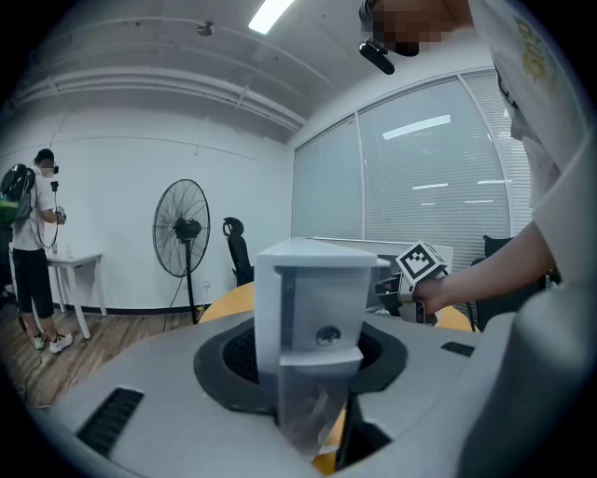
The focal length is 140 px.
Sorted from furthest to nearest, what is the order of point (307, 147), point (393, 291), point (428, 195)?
point (307, 147) > point (428, 195) > point (393, 291)

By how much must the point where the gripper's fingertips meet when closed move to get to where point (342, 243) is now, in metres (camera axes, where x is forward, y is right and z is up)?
(0.256, 0.108, 0.040)

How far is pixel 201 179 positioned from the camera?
1.472 metres

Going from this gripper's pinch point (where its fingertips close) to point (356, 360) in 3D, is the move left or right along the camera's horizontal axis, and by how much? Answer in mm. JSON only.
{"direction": "right", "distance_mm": 24}

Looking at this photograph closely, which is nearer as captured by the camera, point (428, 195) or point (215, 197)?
point (428, 195)

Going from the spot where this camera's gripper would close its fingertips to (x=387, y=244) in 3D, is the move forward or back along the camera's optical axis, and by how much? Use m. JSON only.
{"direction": "forward", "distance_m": 0.228}

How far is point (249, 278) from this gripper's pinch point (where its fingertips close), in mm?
1126

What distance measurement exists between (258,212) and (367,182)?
1412 mm

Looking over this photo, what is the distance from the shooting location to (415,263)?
0.219m

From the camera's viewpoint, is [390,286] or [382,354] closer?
[382,354]

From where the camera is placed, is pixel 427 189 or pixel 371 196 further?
pixel 371 196

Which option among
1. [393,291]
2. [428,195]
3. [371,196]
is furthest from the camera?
[371,196]

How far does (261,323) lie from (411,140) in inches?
56.49

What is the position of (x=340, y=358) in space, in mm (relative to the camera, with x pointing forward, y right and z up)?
(63, 23, -67)

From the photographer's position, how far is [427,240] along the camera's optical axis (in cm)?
77.3

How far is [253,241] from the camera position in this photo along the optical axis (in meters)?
1.872

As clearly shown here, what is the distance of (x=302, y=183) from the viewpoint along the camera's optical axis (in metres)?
1.847

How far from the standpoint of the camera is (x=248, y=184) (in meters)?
1.837

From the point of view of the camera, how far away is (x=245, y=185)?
181.6 centimetres

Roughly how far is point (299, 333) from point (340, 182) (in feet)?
4.947

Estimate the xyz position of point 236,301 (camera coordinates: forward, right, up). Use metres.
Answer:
(0.489, -0.241, -0.242)

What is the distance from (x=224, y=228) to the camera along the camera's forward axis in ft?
3.713

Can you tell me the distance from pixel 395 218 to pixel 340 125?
4.100 feet

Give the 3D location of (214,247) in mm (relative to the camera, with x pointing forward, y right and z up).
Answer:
(1593, -1055, -122)

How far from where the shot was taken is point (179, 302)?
4.361 ft

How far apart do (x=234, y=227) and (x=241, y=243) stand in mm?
174

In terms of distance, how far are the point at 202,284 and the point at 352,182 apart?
2050 mm
